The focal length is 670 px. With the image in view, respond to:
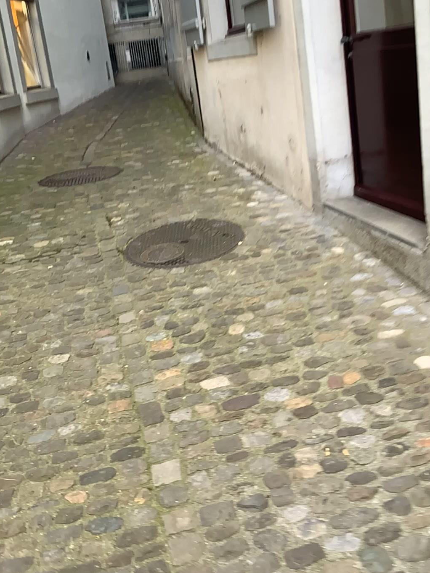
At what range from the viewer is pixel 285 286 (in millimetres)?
3149

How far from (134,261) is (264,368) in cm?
137

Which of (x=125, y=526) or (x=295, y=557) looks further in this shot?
(x=125, y=526)

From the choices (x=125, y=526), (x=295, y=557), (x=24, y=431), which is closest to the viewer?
(x=295, y=557)

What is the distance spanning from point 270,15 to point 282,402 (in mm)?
2687

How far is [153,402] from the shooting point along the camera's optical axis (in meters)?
2.47

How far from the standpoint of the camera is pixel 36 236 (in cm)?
433

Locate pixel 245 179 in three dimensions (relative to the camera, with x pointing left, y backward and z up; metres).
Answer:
(-0.22, -4.90, 0.79)

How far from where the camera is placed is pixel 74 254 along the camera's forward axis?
3924 mm

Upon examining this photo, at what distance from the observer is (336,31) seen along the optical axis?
363cm

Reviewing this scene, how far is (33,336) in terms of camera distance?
3068 millimetres

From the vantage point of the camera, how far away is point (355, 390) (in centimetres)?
236

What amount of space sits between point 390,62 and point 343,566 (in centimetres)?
244

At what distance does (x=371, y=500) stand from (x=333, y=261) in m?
1.62

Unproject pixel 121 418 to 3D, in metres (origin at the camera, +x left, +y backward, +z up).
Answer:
(0.33, -2.41, -0.47)

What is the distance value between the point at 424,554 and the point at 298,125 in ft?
9.16

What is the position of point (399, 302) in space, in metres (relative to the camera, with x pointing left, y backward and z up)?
(-0.78, -2.86, -0.07)

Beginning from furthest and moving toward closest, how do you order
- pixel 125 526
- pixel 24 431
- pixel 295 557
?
pixel 24 431 → pixel 125 526 → pixel 295 557

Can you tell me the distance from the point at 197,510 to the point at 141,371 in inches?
31.9

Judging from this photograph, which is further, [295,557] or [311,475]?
[311,475]

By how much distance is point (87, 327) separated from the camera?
10.1 ft

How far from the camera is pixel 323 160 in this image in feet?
12.7

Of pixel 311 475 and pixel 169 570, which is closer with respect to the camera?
pixel 169 570
